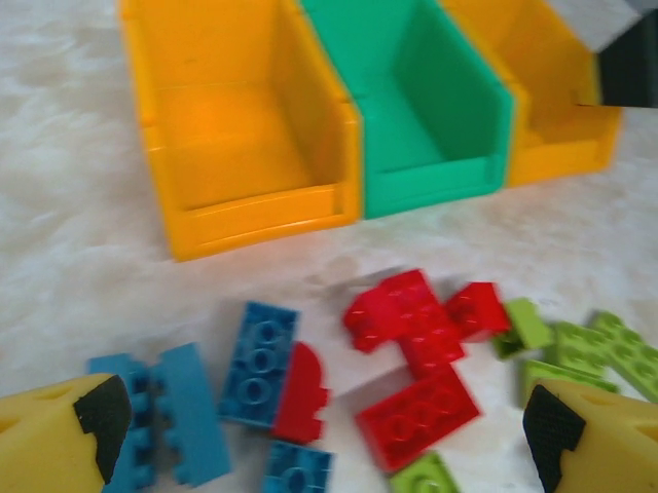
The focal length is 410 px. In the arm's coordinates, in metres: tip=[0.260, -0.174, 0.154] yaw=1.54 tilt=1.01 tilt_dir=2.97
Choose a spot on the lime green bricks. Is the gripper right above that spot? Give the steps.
Lime green bricks: at (607, 354)
Spot straight below the gripper: (262, 449)
Offset right in the image ≈ 0.232 m
Offset up in the image ≈ 0.064 m
Image right, in the arm's axes = (cos(yaw), sin(yaw)) = (cos(1.54), sin(1.54)) = (0.031, 1.000)
Image up, in the arm's axes = (-sin(yaw), cos(yaw)) = (-1.000, 0.031)
Move = offset right × image right + offset up × image up = 0.232 × (0.031, 1.000) + 0.064 × (-1.000, 0.031) = (-0.057, 0.234) m
Target = tip + move = (0.260, -0.174) + (-0.057, 0.234) = (0.203, 0.060) m
Length of the move = √((-0.057)² + 0.234²) = 0.241 m
Lined up (within 0.02 m)? 0.241 ≥ 0.02, so no
